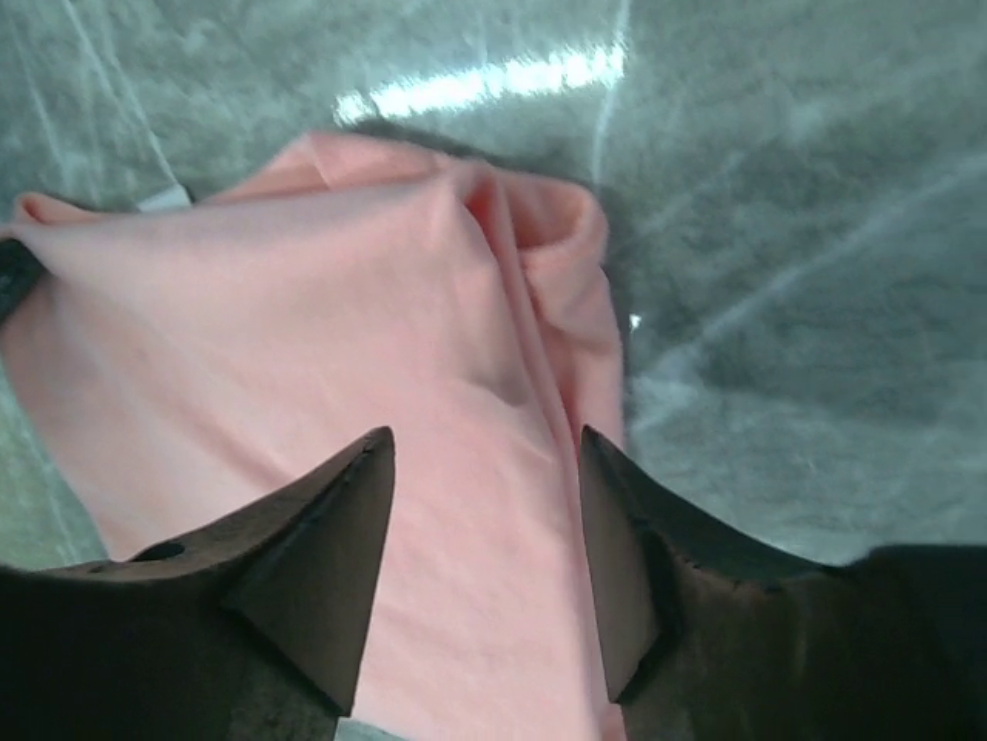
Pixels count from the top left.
- Compute the distance along the gripper's forward axis from the finger tips to the pink cloth seen at 204,348.
1: 46 mm
2: 70 mm
3: 31 mm
- 1
- Is the pink cloth seen at 204,348 rightward of where the gripper currently is?
1: No
2: Yes
- 1
